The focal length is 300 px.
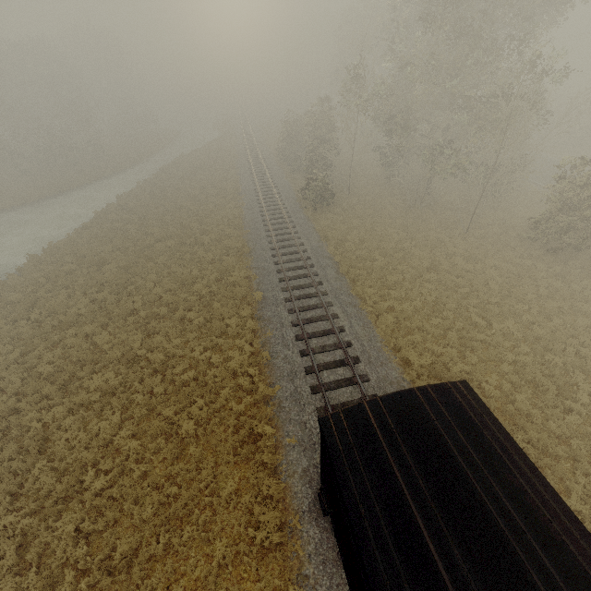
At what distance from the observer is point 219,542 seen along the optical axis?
9.02 m

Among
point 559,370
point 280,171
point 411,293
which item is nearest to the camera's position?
point 559,370

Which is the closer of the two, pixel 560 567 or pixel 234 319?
pixel 560 567

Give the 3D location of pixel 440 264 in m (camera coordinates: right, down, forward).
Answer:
(9.66, -2.07, 19.75)

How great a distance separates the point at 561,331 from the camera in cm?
1447

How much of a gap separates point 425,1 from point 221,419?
1053 inches

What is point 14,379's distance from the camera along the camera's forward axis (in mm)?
13867

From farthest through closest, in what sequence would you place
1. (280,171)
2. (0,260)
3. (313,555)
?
(280,171) → (0,260) → (313,555)

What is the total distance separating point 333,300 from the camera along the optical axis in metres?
16.4

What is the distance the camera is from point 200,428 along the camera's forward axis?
11422 mm

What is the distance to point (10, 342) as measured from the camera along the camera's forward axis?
53.2ft

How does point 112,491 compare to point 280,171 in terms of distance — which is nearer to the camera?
point 112,491

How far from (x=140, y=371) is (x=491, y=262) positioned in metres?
21.9

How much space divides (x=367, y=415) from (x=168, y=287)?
1613 centimetres

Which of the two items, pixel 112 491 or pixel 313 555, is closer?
pixel 313 555

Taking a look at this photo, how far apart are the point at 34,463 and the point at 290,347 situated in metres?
10.6

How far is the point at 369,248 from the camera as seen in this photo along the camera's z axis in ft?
70.6

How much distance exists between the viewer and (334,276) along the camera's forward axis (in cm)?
1845

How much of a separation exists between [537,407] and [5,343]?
25.7 meters

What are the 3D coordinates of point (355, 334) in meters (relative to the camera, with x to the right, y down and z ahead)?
(2.91, 1.92, 14.45)

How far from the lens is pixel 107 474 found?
10734 mm
